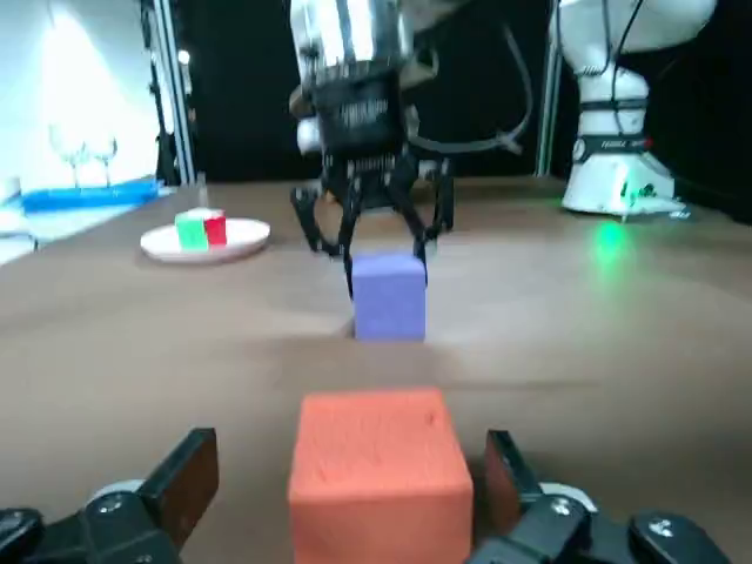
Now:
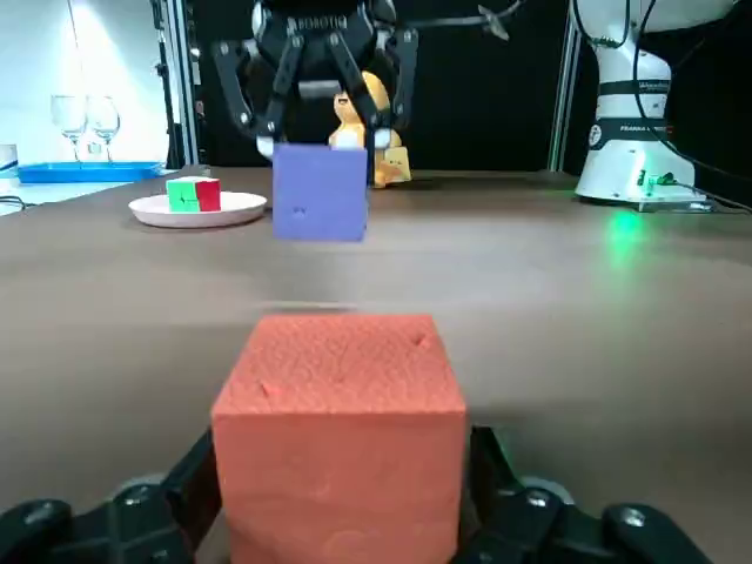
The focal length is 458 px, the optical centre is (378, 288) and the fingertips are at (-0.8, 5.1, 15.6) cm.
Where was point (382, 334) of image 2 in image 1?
[403, 415]
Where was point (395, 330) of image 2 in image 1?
[412, 410]
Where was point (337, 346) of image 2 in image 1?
[370, 429]
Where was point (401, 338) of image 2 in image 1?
[418, 419]
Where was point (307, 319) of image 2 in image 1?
[341, 401]
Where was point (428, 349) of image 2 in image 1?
[439, 428]
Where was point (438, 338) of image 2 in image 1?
[446, 417]
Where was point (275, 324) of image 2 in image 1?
[318, 409]
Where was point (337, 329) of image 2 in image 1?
[367, 412]
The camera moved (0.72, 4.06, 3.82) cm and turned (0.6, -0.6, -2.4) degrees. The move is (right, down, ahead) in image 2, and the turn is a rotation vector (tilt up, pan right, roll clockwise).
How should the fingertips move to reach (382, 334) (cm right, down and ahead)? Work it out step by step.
In image 1: (403, 415)
Lens distortion: small
With the camera's turn undone = (403, 415) rotated by (-0.6, 0.6, 2.4) degrees = (402, 421)
Shift in y = 421 - 334 = 87 px
Pixels from centre = 421 - 288 = 133 px
Depth = (focal length * move down - pixels from centre * move ahead) / shift = (458 * 4.06 - 133 * 3.82) / 87 = (1859.48 - 508.06) / 87 = 1351.42 / 87 = 15.5 cm
Right of the camera = (x - centre x) * depth / focal length = (382 - 378) * 15.5 / 458 = 0.1 cm
Down from the camera = (y - centre y) * depth / focal length = (334 - 288) * 15.5 / 458 = 1.6 cm
Offset = (right, down, depth) - fingertips = (0.1, 1.6, 15.5) - (-0.8, 5.1, 15.6) = (0.9, -3.5, -0.1) cm
If I closed now, would that point be between the fingertips? no
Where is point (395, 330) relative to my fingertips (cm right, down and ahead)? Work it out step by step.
In image 1: (412, 410)
Lens distortion: small
With the camera's turn undone = (412, 410) rotated by (-0.6, 0.6, 2.4) degrees = (412, 417)
Shift in y = 417 - 330 = 87 px
Pixels from centre = 417 - 288 = 129 px
Depth = (focal length * move down - pixels from centre * move ahead) / shift = (458 * 4.06 - 129 * 3.82) / 87 = (1859.48 - 492.78) / 87 = 1366.7 / 87 = 15.7 cm
Right of the camera = (x - centre x) * depth / focal length = (395 - 378) * 15.7 / 458 = 0.6 cm
Down from the camera = (y - centre y) * depth / focal length = (330 - 288) * 15.7 / 458 = 1.4 cm
Offset = (right, down, depth) - fingertips = (0.6, 1.4, 15.7) - (-0.8, 5.1, 15.6) = (1.4, -3.7, 0.1) cm
If I closed now, would that point be between the fingertips? no
